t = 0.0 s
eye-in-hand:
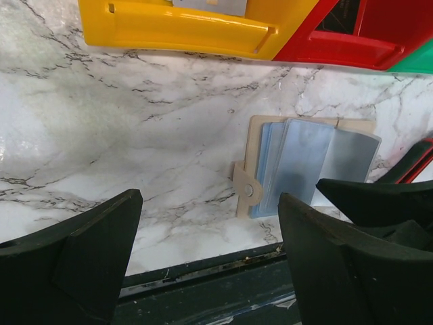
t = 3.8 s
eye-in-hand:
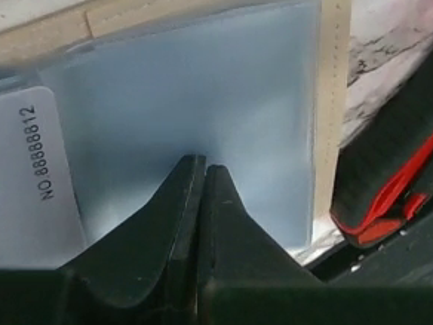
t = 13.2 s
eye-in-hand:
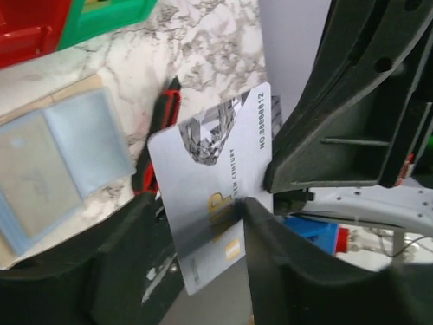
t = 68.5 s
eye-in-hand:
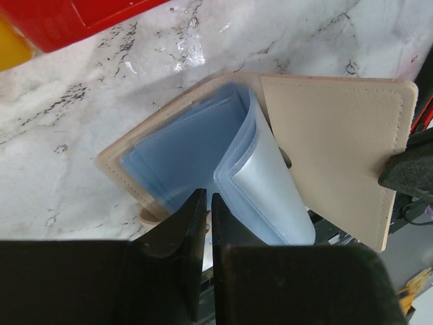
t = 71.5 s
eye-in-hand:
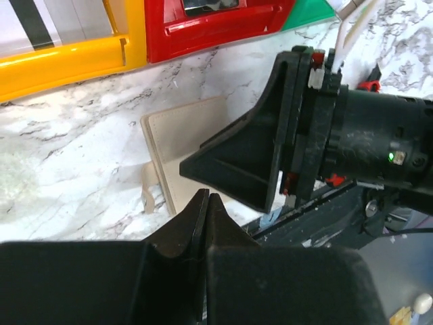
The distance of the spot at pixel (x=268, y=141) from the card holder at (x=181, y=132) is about 104 millimetres.
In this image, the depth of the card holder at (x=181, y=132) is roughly 248 millimetres.
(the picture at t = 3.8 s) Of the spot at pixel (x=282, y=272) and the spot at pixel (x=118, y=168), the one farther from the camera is the spot at pixel (x=118, y=168).
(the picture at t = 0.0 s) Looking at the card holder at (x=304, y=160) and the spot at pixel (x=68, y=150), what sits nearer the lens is the spot at pixel (x=68, y=150).
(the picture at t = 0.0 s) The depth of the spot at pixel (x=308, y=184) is 275 millimetres.
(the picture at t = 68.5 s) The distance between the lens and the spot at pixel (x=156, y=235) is 84 millimetres.
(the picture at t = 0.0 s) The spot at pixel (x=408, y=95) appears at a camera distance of 309 millimetres.
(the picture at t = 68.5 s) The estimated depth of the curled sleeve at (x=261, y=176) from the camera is 122 millimetres.
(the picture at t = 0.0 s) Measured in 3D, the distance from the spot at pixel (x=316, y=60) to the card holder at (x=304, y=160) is 96 millimetres.
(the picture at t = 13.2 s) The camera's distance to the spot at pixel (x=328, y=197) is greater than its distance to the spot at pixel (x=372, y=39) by 314 millimetres.
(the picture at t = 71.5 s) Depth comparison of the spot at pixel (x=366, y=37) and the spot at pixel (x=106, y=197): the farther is the spot at pixel (x=366, y=37).
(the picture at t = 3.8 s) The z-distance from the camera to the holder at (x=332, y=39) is 143 millimetres.
